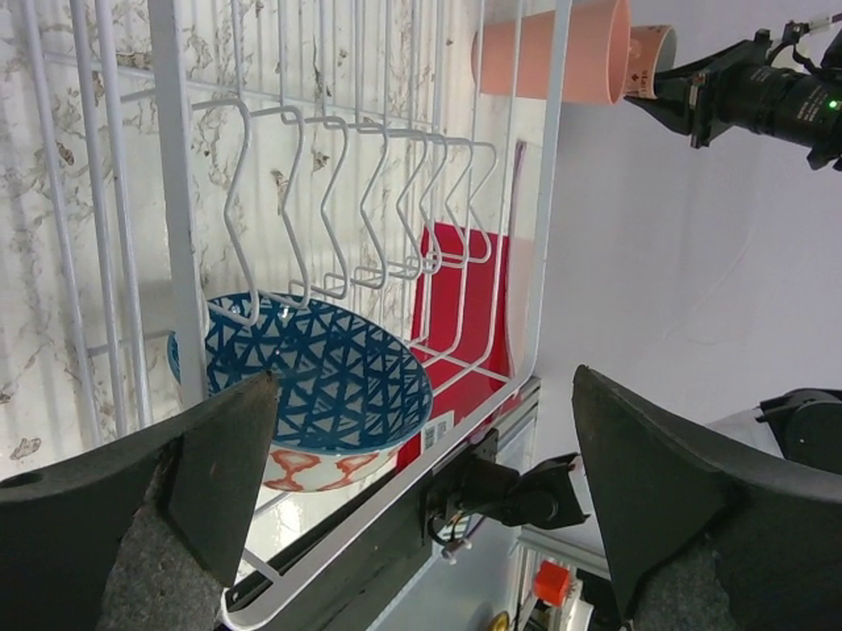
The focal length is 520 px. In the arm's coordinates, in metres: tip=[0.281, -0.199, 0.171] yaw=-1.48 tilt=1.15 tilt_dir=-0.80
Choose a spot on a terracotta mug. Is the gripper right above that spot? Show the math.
Terracotta mug: at (600, 23)
Going straight down, the gripper lands at: (112, 314)
Offset right in the picture ≈ 0.344 m
Offset up in the picture ≈ 0.176 m
Picture right, in the arm's axes = (cos(yaw), sin(yaw)) = (cos(-1.48), sin(-1.48)) = (0.091, -0.996)
Picture up, in the arm's axes = (-sin(yaw), cos(yaw)) = (0.996, 0.091)
Move = offset right · picture right + offset up · picture up = 0.344 · (0.091, -0.996) + 0.176 · (0.996, 0.091) = (0.207, -0.327) m
Target = tip + move = (0.281, -0.199) + (0.207, -0.327) = (0.488, -0.526) m
Length of the move = √(0.207² + (-0.327)²) = 0.387 m
Lined up (within 0.02 m)? 0.387 ≥ 0.02, so no
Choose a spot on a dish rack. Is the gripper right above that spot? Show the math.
Dish rack: at (267, 147)
Going straight down, the gripper lands at: (112, 314)
Offset right in the picture ≈ 0.099 m
Offset up in the picture ≈ 0.074 m
Picture right, in the arm's axes = (cos(yaw), sin(yaw)) = (cos(-1.48), sin(-1.48)) = (0.091, -0.996)
Picture up, in the arm's axes = (-sin(yaw), cos(yaw)) = (0.996, 0.091)
Move = offset right · picture right + offset up · picture up = 0.099 · (0.091, -0.996) + 0.074 · (0.996, 0.091) = (0.083, -0.092) m
Target = tip + move = (0.281, -0.199) + (0.083, -0.092) = (0.364, -0.291) m
Length of the move = √(0.083² + (-0.092)²) = 0.124 m
Lined up (within 0.02 m)? 0.124 ≥ 0.02, so no
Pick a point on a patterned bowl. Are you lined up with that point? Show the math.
Patterned bowl: at (355, 393)
Going straight down, the gripper lands at: (112, 314)
Offset right in the picture ≈ 0.082 m
Offset up in the picture ≈ -0.055 m
Picture right, in the arm's axes = (cos(yaw), sin(yaw)) = (cos(-1.48), sin(-1.48)) = (0.091, -0.996)
Picture up, in the arm's axes = (-sin(yaw), cos(yaw)) = (0.996, 0.091)
Move = offset right · picture right + offset up · picture up = 0.082 · (0.091, -0.996) + (-0.055) · (0.996, 0.091) = (-0.047, -0.087) m
Target = tip + move = (0.281, -0.199) + (-0.047, -0.087) = (0.234, -0.286) m
Length of the move = √((-0.047)² + (-0.087)²) = 0.099 m
Lined up (within 0.02 m)? 0.099 ≥ 0.02, so no
